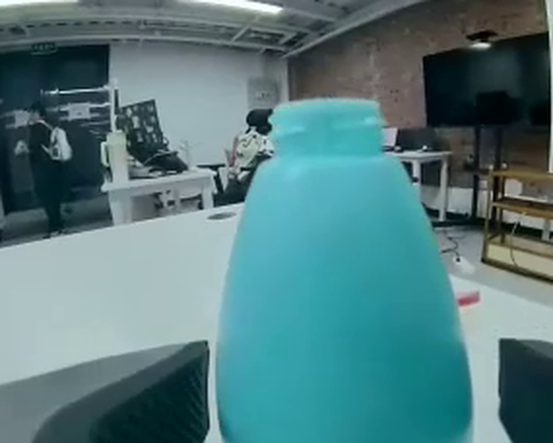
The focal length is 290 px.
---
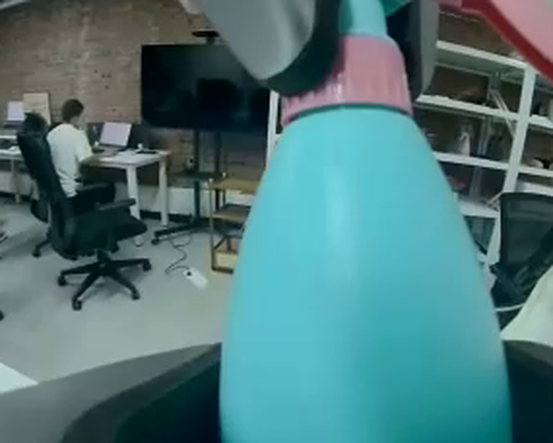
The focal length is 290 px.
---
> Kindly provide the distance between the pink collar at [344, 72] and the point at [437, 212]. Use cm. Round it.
About 4 cm
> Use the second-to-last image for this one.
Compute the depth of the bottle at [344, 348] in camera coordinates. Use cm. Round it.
About 5 cm
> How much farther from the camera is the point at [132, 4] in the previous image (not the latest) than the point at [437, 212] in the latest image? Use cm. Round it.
338 cm
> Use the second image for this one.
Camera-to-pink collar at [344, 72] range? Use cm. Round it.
About 5 cm
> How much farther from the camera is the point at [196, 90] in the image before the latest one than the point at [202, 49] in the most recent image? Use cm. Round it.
252 cm
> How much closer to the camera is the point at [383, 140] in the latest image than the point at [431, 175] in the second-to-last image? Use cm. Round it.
296 cm
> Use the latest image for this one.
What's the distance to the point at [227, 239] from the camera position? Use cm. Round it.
About 259 cm
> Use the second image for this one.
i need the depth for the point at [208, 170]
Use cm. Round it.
About 305 cm
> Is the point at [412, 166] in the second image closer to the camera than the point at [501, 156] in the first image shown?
Yes
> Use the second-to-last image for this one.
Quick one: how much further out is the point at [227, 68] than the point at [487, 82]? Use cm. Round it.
About 315 cm
